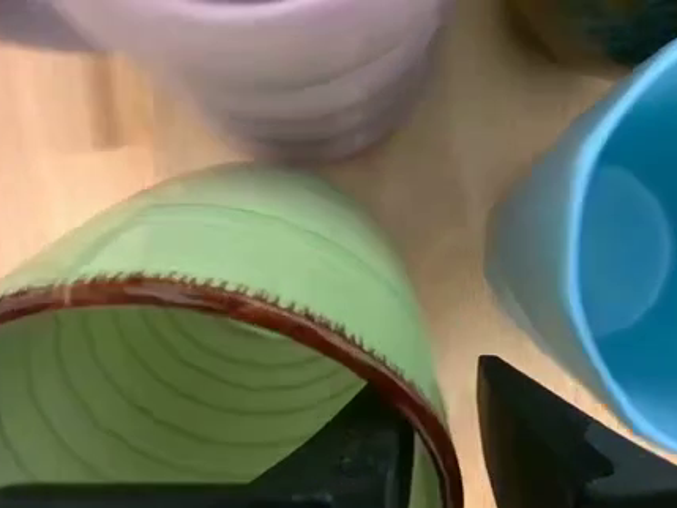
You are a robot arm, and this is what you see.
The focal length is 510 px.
In a selfie-style mirrored version of this photo, is the green mug on the left side?
no
In the camera image, does the green mug fail to be on the gripper's left?
no
